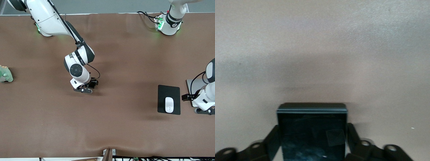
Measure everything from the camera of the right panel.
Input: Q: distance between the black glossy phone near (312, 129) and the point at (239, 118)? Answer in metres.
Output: 0.09 m
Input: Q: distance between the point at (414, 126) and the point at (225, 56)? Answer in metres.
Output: 0.22 m
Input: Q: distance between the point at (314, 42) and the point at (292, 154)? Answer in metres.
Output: 0.12 m
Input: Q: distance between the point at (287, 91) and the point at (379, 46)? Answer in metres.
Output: 0.10 m
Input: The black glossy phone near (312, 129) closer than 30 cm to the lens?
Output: yes
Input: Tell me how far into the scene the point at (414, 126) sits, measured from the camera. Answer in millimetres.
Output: 145 mm
